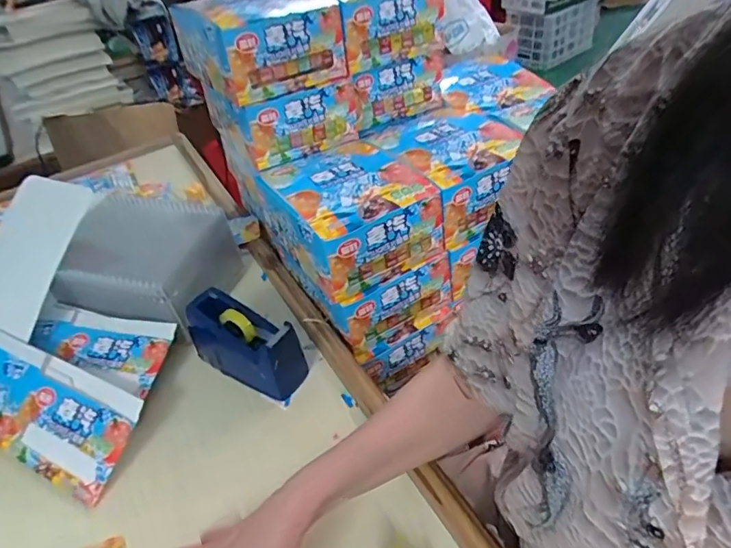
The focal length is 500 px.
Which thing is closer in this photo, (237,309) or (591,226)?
(591,226)

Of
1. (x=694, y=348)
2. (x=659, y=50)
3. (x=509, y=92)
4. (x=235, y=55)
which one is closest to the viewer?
(x=694, y=348)

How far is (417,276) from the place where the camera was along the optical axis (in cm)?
60.3

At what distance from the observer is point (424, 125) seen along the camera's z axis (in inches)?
27.87

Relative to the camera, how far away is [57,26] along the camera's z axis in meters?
1.827

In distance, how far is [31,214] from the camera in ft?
2.286

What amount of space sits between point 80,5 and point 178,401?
1.845 metres

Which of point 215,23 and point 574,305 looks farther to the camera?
point 215,23

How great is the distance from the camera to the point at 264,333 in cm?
54.1

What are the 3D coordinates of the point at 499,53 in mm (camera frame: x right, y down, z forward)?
(630, -1039, 2343)

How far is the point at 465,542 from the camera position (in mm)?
414

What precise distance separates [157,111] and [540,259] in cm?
109.7

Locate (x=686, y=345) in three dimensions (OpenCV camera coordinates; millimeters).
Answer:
(113, 25, 175)

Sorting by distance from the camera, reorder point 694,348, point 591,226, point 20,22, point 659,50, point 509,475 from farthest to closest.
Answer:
point 20,22, point 509,475, point 591,226, point 659,50, point 694,348

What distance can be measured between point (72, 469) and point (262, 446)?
0.190 m

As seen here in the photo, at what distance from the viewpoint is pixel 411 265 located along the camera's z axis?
1.941 feet

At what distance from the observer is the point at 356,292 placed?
56.6 cm

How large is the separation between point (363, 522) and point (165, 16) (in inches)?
81.93

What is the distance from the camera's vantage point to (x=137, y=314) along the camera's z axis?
1.979 ft

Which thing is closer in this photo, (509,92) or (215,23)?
(215,23)

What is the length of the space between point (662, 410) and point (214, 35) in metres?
0.564

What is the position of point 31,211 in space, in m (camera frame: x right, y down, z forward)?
(-0.466, -0.087, 0.694)

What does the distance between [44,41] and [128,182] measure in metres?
1.326
